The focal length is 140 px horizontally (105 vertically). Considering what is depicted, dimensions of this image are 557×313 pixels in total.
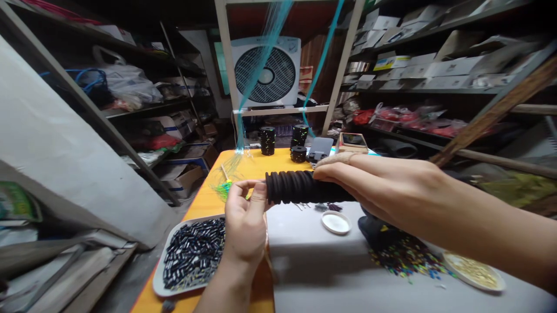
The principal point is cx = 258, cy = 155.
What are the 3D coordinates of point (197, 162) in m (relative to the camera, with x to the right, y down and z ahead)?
(-0.532, 0.080, 1.219)

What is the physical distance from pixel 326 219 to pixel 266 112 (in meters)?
0.56

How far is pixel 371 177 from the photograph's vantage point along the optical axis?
0.10m

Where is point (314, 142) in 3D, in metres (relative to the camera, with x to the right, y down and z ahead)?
(0.208, -0.064, 0.509)

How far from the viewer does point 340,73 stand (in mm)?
547

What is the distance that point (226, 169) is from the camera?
51.7cm

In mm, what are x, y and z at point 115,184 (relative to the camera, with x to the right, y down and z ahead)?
(-640, 173, 621)

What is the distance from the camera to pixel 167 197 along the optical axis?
1050 millimetres

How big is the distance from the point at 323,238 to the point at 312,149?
0.35 m

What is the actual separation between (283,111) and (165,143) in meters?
0.89

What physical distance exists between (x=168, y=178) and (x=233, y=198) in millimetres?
1079

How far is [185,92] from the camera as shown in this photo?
1.48 m

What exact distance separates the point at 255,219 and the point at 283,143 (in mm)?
775

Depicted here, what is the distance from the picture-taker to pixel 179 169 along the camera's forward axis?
1.15 m

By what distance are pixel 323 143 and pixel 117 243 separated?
3.576ft

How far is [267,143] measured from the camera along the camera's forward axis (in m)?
0.57

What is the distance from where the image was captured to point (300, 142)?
583 mm

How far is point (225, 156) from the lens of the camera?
2.003ft
